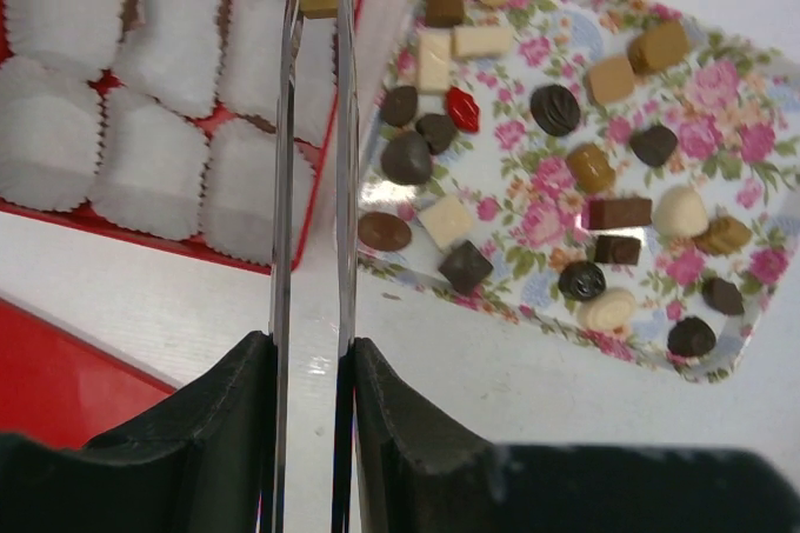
Measure the width of the dark square at (x=465, y=267) from the image. I need it in meters. Roughly is fine. 0.03
Distance, the dark square at (x=465, y=267) to the flower-print tray at (x=741, y=100), in meters? Roughly is fine. 0.21
